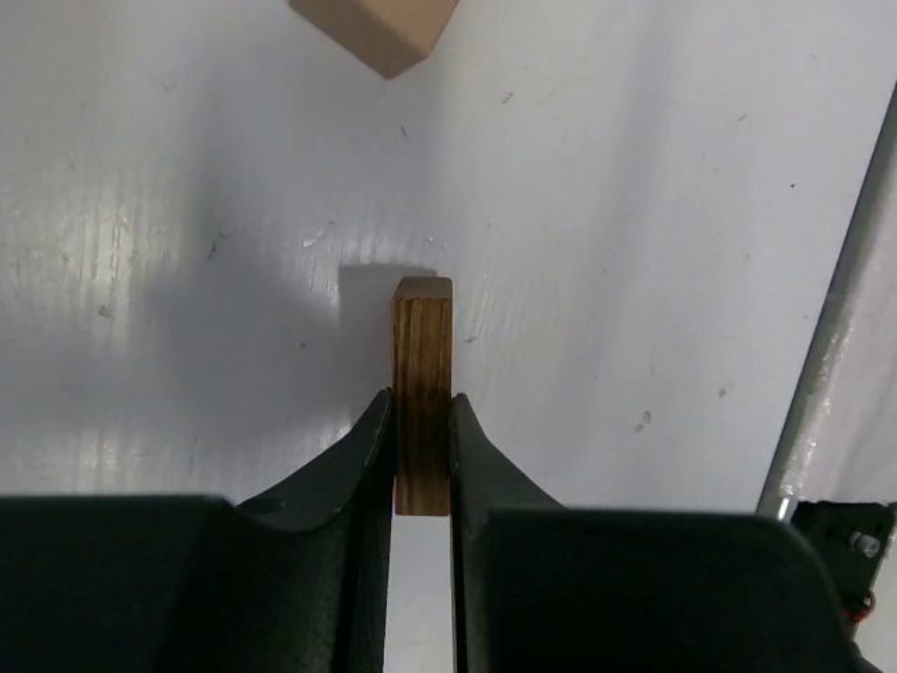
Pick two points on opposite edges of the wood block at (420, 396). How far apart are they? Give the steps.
Actual size ≈ 1.4 cm
Edge pixels: (394, 396), (450, 396)
Apparent size = 450 - 394 = 56 px
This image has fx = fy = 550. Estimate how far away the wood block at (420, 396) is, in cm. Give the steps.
Distance = focal length * actual size / apparent size = 550 * 1.4 / 56 = 13.8 cm
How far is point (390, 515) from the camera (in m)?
0.117
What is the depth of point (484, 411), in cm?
17.8
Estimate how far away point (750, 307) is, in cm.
21.6
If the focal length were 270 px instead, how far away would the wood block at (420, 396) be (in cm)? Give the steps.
Distance = focal length * actual size / apparent size = 270 * 1.4 / 56 = 6.8 cm
